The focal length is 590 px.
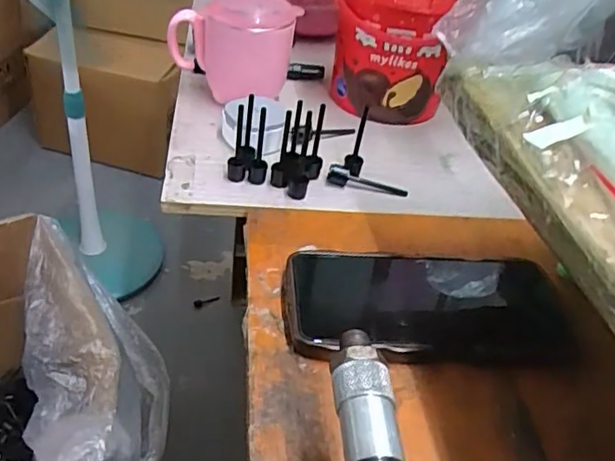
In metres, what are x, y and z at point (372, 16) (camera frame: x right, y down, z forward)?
(0.053, -0.178, 0.492)

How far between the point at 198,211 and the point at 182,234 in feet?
3.38

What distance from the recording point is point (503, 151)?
0.919 feet

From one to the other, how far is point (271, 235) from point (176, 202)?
3.10 inches

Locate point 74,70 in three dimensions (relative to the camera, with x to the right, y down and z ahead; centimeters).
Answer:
(-41.9, -28.8, 100.9)

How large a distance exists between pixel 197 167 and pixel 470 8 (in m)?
0.24

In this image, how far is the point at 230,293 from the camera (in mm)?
1297

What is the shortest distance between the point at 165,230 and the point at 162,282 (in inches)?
8.22

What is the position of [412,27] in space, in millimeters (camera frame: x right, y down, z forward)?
(84, -166, 485)

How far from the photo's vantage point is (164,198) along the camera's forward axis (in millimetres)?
419

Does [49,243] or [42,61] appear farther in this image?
[42,61]

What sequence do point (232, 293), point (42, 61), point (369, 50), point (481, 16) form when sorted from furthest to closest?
point (42, 61) → point (232, 293) → point (369, 50) → point (481, 16)

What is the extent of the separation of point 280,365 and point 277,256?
0.291 ft

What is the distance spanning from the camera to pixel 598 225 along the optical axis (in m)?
0.23

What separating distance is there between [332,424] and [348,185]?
0.21 meters

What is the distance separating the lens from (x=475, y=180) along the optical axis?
49.7 centimetres

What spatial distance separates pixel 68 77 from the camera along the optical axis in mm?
1020

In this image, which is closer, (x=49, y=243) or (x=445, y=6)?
(x=445, y=6)

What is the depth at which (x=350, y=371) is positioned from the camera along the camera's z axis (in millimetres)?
239

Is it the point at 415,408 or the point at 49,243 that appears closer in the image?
the point at 415,408

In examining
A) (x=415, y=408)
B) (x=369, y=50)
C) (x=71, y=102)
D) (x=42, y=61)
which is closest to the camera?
(x=415, y=408)

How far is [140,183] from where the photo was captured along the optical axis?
5.256 ft

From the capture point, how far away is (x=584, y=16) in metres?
0.49
